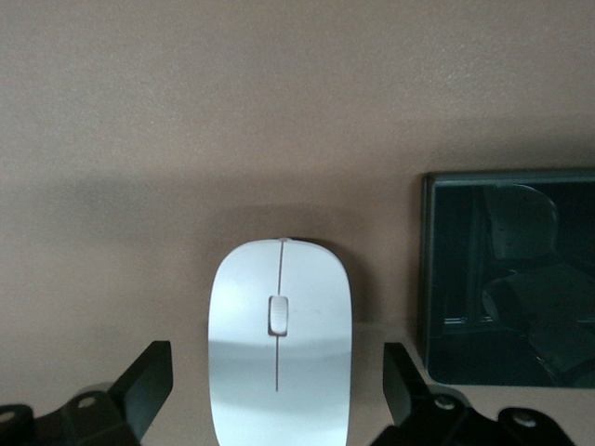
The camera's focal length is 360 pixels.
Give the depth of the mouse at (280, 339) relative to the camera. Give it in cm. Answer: Somewhere near 13.6cm.
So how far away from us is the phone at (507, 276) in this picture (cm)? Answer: It's 13.4cm away.
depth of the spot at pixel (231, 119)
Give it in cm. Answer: Approximately 14.1cm.
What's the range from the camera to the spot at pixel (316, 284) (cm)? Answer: Roughly 13.5cm.
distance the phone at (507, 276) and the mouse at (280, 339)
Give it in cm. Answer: Close to 8.8cm.
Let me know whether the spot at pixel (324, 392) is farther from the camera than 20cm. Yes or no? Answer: No.
